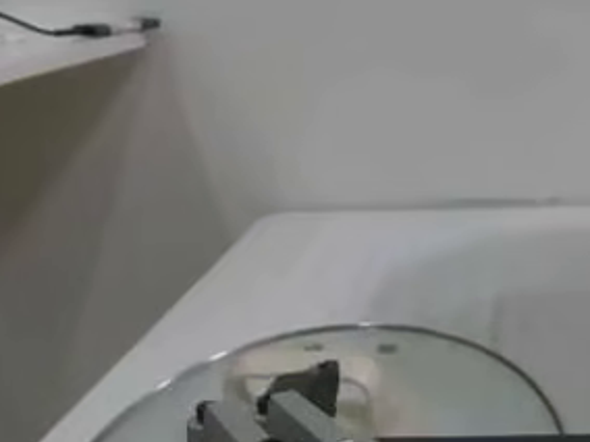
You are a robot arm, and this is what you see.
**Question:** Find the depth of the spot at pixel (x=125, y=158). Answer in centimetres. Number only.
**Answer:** 83.8

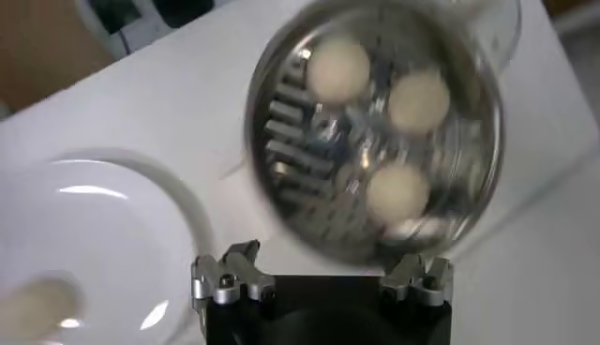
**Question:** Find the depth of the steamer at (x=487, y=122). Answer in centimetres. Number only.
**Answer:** 35.6

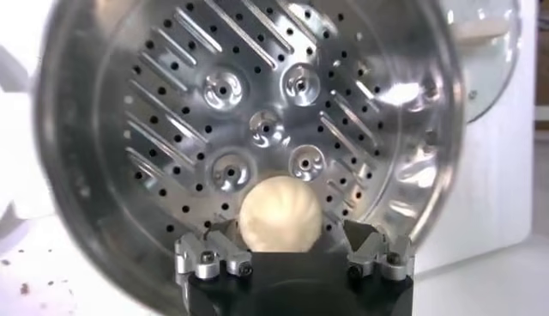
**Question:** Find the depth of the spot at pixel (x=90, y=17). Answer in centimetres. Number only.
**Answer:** 17.4

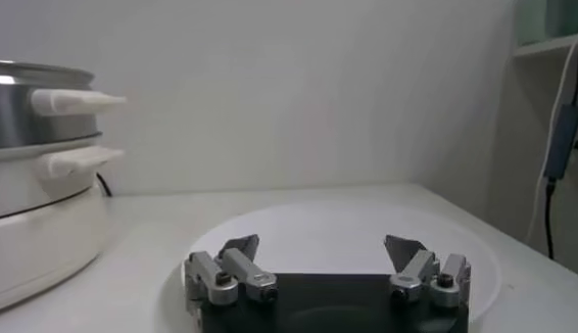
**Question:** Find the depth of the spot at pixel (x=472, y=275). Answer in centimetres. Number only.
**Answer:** 30.5

